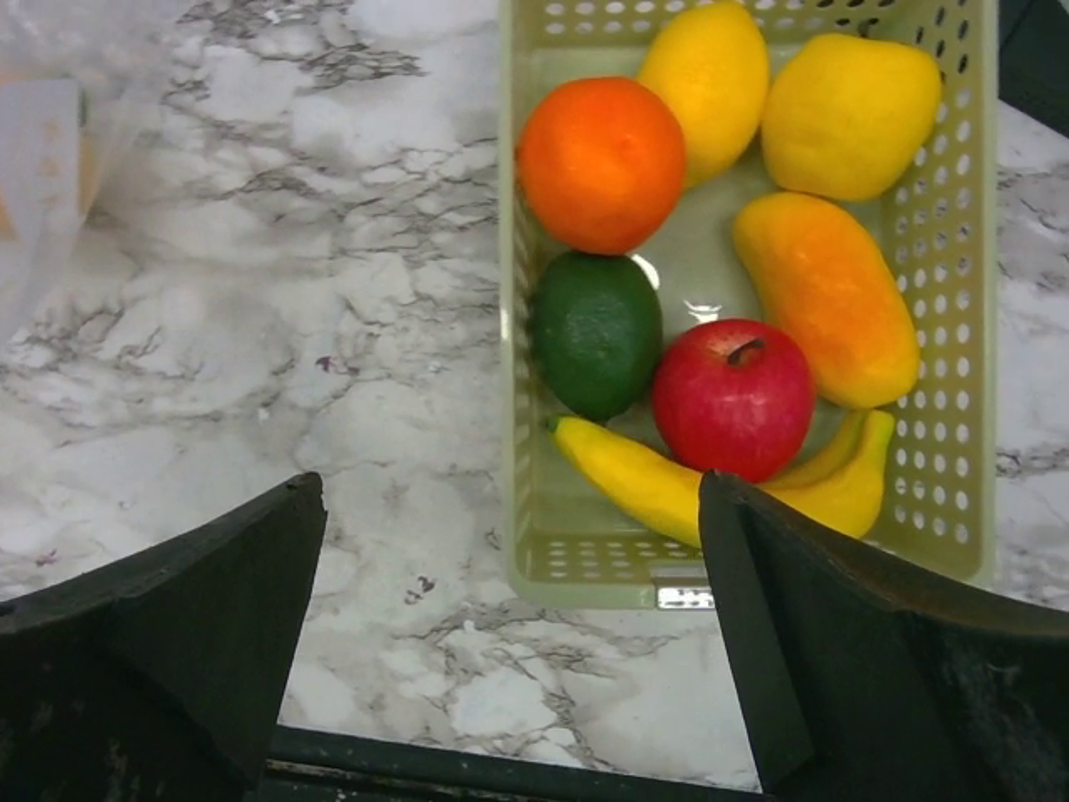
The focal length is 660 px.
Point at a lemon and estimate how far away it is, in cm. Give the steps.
Position in the image: (852, 107)
Opposite edges: (766, 99), (928, 135)
Size in the image = sqrt((928 - 766)^2 + (135 - 99)^2) = 166 px
Real size: about 7.3 cm
Depth = focal length * real size / size in the image = 660 * 7.3 / 166 = 29.0 cm
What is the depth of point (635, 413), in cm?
34.7
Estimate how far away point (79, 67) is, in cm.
36.8
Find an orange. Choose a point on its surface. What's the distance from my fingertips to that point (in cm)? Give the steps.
Where the fingertips would meet: pixel (513, 491), depth: about 14.9 cm
Orange: pixel (603, 149), depth: about 26.4 cm
Forward = object depth - fingertip depth = 26.4 - 14.9 = 11.5 cm
Right of the fingertips: about 3.2 cm
Down from the fingertips: about -12.3 cm
Distance = sqrt(forward^2 + right^2 + down^2) = sqrt(11.5^2 + 3.2^2 + (-12.3)^2) = 17.1 cm
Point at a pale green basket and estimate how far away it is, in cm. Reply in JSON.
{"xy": [577, 552], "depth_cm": 32.8}
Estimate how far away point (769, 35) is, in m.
0.346
